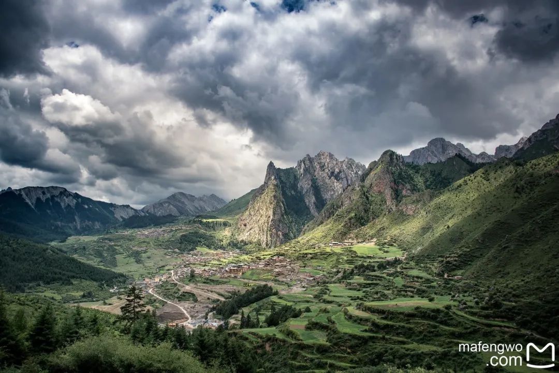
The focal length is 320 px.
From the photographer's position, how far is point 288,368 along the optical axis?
210 feet

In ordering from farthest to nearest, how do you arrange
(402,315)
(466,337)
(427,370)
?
(402,315), (466,337), (427,370)

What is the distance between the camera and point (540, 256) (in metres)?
76.1

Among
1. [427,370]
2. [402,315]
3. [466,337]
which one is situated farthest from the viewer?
[402,315]

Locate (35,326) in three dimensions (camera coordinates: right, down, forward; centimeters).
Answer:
(-3957, 2274, 5247)

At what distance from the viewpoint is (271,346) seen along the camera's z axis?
75625mm

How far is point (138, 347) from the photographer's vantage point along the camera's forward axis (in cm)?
5356

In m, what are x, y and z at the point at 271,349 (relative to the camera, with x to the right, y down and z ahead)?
(-1.85, 37.63, 74.69)

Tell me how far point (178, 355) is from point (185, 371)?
186 inches

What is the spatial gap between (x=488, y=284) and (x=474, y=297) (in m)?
11.4

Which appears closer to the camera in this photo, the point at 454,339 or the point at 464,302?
the point at 454,339

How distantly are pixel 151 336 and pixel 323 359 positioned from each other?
34641 mm

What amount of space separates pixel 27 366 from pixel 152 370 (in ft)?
50.7

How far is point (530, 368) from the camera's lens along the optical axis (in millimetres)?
47031

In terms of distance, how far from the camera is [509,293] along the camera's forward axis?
67.2 meters

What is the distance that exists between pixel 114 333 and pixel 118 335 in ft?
4.95

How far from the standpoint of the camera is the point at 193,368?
51000mm

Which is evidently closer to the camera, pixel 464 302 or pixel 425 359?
pixel 425 359

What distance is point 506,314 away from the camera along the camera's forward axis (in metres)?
60.8

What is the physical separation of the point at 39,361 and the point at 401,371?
52099 mm

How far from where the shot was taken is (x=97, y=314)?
71812mm

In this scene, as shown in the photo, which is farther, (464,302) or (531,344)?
(464,302)

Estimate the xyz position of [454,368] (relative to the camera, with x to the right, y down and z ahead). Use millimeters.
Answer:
(27679, 28783, 51125)
